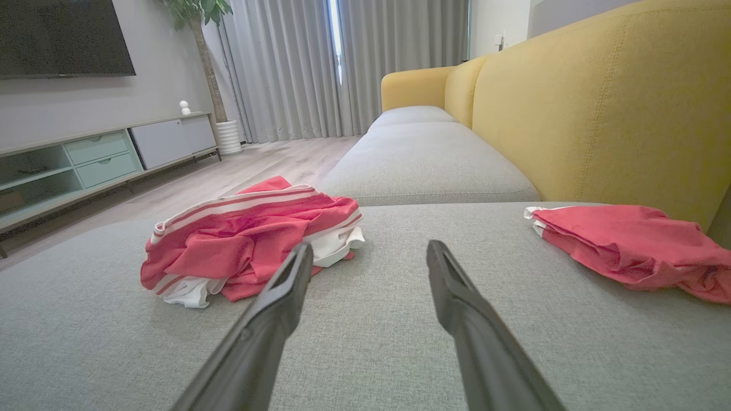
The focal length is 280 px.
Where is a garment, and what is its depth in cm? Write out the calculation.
Pixel: (219, 247)
Edges: (141, 277), (357, 204)
Size in pixels = √((357 − 141)² + (277 − 204)²) = 228 px
True size ≈ 23.1 cm
Distance = focal length × true size / size in pixels = 280 × 23.1 / 228 = 28.4 cm
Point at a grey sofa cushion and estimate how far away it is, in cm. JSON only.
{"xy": [420, 163], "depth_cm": 74.3}
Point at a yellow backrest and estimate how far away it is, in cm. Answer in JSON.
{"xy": [602, 107], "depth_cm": 48.7}
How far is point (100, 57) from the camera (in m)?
1.981
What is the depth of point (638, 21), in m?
0.435
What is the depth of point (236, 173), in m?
2.391
